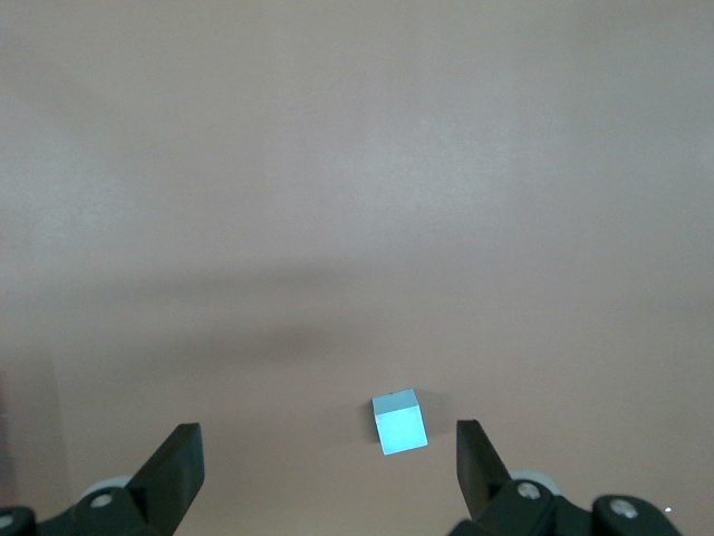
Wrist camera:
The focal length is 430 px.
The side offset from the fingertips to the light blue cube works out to 68 millimetres to the right.
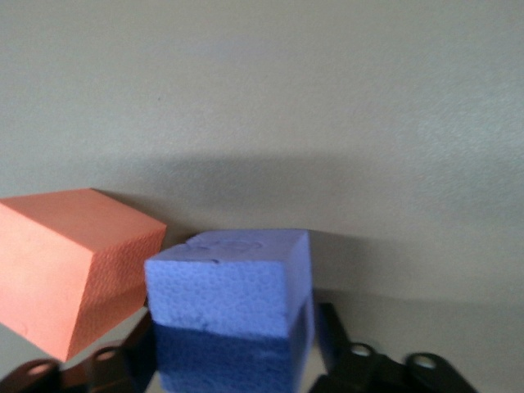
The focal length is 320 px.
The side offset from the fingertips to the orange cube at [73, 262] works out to 73 millimetres to the left.
